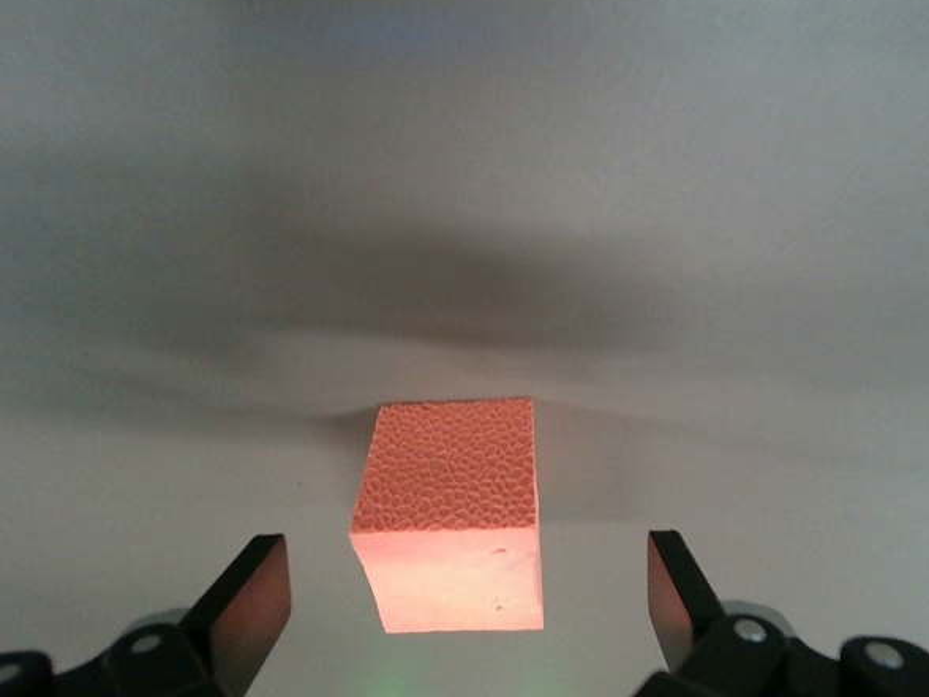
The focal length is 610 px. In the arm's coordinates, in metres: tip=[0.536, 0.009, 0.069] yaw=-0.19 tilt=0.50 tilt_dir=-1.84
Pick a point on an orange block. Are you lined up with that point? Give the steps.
Orange block: pixel (444, 523)
Spot straight below the gripper: (488, 348)
Error right in the picture: about -0.012 m
Error up in the picture: about -0.029 m
Picture right, in the arm's axes = (cos(yaw), sin(yaw)) = (cos(-0.19), sin(-0.19)) = (0.982, -0.189)
Picture up, in the arm's axes = (-sin(yaw), cos(yaw)) = (0.189, 0.982)
Move = error right * picture right + error up * picture up = -0.012 * (0.982, -0.189) + (-0.029) * (0.189, 0.982) = (-0.017, -0.026) m
Target = tip + move = (0.536, 0.009) + (-0.017, -0.026) = (0.519, -0.017) m
Length of the move = sqrt((-0.017)^2 + (-0.026)^2) = 0.031 m
Lined up (within 0.02 m)? 0.031 >= 0.02, so no
